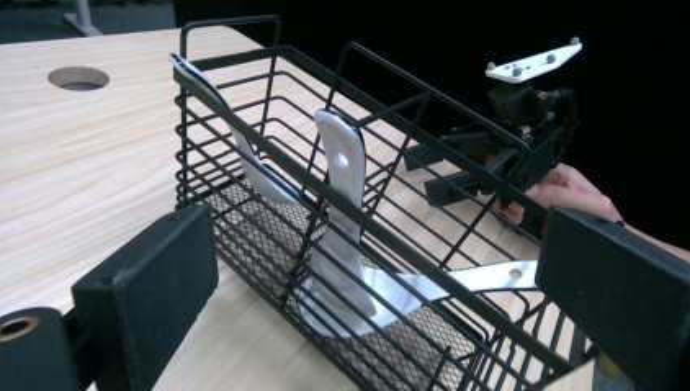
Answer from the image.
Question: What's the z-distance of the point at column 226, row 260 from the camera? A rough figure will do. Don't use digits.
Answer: twenty-one centimetres

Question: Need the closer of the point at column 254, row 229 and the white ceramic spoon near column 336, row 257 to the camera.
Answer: the white ceramic spoon near column 336, row 257

